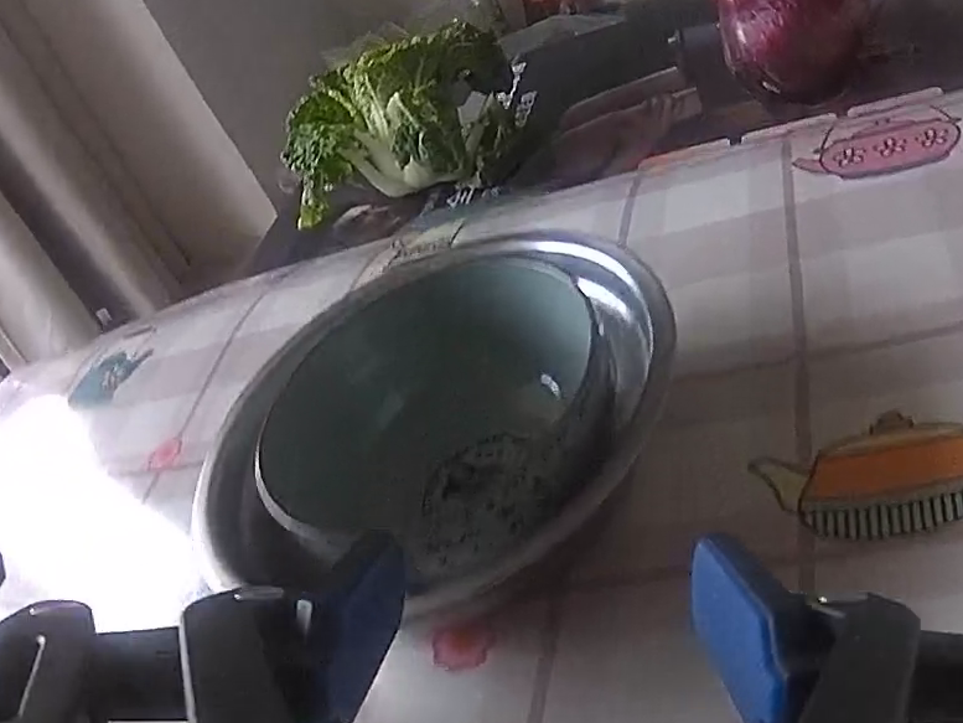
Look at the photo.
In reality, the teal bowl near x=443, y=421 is 4 inches wide.
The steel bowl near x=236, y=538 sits 11 inches from the camera.
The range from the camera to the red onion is 19 inches.
